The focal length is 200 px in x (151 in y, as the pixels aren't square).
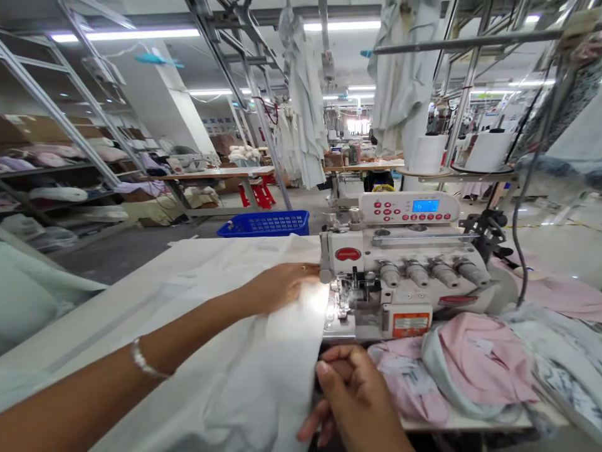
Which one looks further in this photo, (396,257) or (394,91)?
(394,91)

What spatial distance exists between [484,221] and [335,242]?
246 millimetres

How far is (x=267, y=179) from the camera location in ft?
16.61

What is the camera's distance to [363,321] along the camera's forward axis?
28.7 centimetres

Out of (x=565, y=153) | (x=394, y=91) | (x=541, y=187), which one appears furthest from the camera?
(x=394, y=91)

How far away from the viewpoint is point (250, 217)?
2.29m

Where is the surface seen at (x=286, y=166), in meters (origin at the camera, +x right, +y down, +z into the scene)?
(-0.176, -1.075, 2.874)

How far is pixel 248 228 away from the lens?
233.4 centimetres

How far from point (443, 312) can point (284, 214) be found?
6.421 ft

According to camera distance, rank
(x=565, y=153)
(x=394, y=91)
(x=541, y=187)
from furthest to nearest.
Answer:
(x=394, y=91) > (x=541, y=187) > (x=565, y=153)

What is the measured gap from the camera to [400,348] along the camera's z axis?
0.865 feet

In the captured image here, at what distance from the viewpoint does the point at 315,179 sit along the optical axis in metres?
1.53

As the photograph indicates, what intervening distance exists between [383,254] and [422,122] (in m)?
0.82

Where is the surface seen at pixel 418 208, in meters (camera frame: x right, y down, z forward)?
(0.180, -0.037, 0.276)

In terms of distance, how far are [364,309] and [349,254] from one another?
0.13m

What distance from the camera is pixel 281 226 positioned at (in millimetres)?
2294

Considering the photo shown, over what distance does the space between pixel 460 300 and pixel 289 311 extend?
0.25 m

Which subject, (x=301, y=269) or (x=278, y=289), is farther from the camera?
(x=301, y=269)

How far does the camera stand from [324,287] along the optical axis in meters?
0.32

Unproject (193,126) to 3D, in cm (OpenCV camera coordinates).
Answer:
(-184.9, -237.0, 417.2)

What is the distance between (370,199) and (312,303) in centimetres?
21.9

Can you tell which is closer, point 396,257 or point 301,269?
point 396,257

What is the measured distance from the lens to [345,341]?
0.837ft
